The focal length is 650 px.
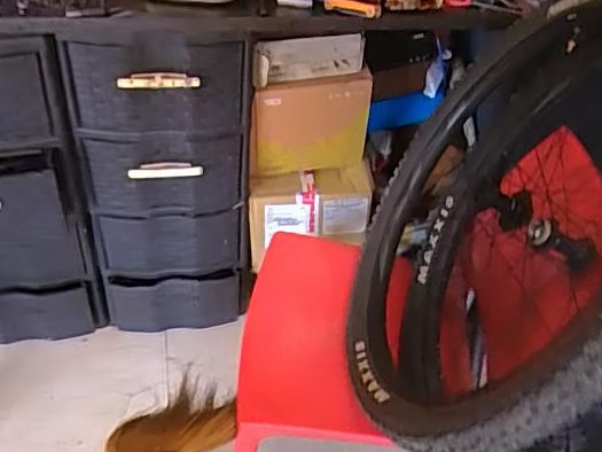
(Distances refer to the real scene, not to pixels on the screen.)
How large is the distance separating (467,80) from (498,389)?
621mm

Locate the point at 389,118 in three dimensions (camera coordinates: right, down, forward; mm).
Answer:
(211, -256, 1523)

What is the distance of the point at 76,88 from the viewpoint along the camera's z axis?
3.631 feet

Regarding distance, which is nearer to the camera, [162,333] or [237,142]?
[237,142]

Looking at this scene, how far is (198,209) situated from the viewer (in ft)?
4.401

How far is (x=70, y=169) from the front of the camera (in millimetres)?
1222

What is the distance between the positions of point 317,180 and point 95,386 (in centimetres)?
68.4

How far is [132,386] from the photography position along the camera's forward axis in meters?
1.509

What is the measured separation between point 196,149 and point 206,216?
182 millimetres

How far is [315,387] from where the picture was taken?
106.5 centimetres

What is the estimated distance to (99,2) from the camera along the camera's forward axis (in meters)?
1.010

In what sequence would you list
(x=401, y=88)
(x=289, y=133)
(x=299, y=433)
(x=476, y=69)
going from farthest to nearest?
(x=401, y=88), (x=289, y=133), (x=476, y=69), (x=299, y=433)

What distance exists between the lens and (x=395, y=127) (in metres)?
1.531

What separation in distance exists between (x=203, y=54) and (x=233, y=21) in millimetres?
84

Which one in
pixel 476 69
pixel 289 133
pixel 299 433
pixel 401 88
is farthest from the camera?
pixel 401 88

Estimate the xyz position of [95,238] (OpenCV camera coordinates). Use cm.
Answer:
(-42.5, 2.3, 135.6)

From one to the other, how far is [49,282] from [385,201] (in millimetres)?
747

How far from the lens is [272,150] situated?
54.01 inches

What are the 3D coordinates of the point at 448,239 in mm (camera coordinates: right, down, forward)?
(273, 23, 1191)

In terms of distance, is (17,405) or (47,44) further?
(17,405)

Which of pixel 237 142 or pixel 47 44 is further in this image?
pixel 237 142

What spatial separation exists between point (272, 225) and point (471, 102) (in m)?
0.517

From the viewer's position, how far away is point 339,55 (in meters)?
1.213
